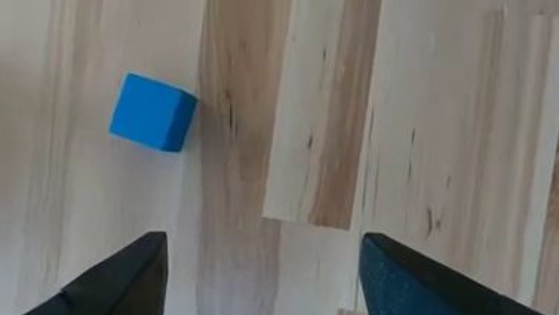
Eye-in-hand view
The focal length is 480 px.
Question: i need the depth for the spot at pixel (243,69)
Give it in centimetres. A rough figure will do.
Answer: 25 centimetres

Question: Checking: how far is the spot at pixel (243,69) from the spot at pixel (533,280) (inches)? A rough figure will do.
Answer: 7 inches

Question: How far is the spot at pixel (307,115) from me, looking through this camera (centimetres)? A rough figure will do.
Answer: 25 centimetres

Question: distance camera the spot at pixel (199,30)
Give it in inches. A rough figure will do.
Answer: 10 inches

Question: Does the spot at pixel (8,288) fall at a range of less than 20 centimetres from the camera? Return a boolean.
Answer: False

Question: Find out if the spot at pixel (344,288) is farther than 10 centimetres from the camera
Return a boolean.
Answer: True

